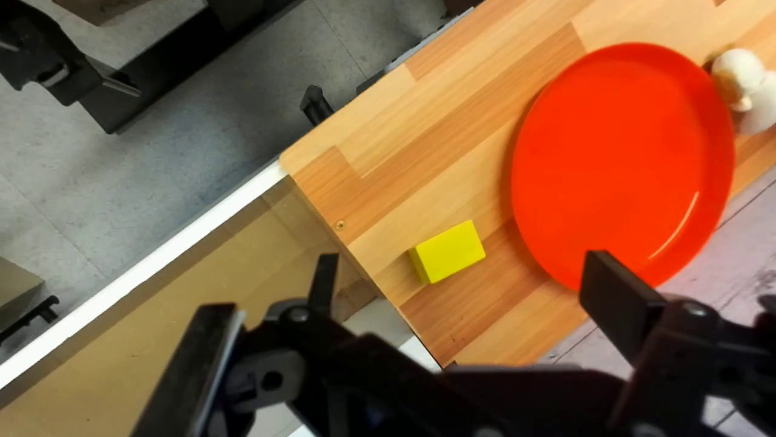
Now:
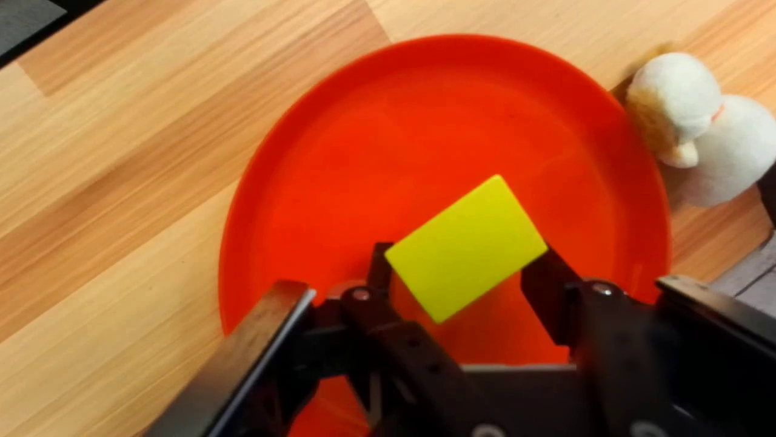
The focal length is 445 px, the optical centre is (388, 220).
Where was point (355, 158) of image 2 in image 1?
[565, 111]
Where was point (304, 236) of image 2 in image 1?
[538, 155]
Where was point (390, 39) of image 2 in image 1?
[584, 46]
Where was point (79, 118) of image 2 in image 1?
[430, 93]
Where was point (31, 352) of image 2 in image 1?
[399, 221]
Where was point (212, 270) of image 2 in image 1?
[488, 175]
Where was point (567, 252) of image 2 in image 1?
[675, 162]
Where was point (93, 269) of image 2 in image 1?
[431, 175]
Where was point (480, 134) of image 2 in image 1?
[630, 96]
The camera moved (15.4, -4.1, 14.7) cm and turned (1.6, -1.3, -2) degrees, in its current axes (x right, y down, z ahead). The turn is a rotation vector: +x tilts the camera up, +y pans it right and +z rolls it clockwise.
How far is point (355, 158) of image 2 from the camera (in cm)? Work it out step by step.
Same point in image 1: (565, 111)
Lens distortion: small
Corrected for the turn = (565, 111) rotated by (-1.6, 1.3, 2) degrees = (579, 130)
Disparity in x = 579 - 355 = 224 px
Pixels from centre = 579 - 388 = 191 px
Depth = (focal length * move right - pixels from centre * move ahead) / disparity = (445 * 15.4 - 191 * 14.7) / 224 = (6853 - 2807.7) / 224 = 4045.3 / 224 = 18.1 cm
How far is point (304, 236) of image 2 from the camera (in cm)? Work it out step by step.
Same point in image 1: (538, 155)
Lens distortion: small
Corrected for the turn = (538, 155) rotated by (-1.6, 1.3, 2) degrees = (551, 173)
Disparity in x = 551 - 304 = 247 px
Pixels from centre = 551 - 388 = 163 px
Depth = (focal length * move right - pixels from centre * move ahead) / disparity = (445 * 15.4 - 163 * 14.7) / 247 = (6853 - 2396.1) / 247 = 4456.9 / 247 = 18.0 cm
